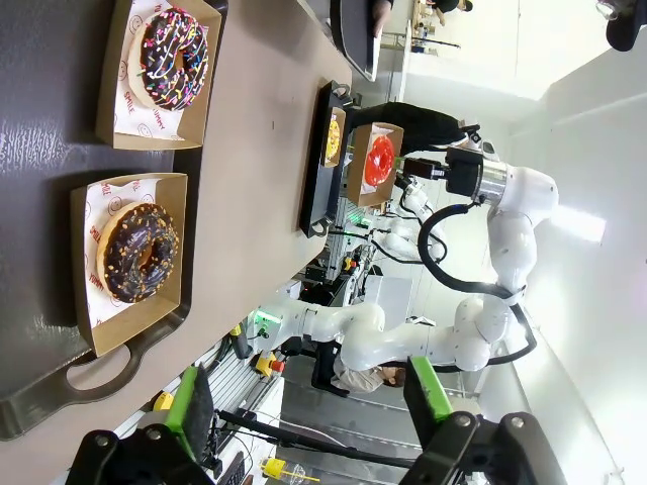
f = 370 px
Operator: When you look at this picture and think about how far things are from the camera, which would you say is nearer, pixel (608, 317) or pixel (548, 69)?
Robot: pixel (608, 317)
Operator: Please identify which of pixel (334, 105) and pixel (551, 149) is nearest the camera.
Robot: pixel (334, 105)
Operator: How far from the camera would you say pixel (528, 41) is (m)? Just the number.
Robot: 3.30
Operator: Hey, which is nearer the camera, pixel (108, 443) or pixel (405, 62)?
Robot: pixel (108, 443)
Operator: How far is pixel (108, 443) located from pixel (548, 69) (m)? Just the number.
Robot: 4.78
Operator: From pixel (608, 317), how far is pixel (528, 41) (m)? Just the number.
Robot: 3.22
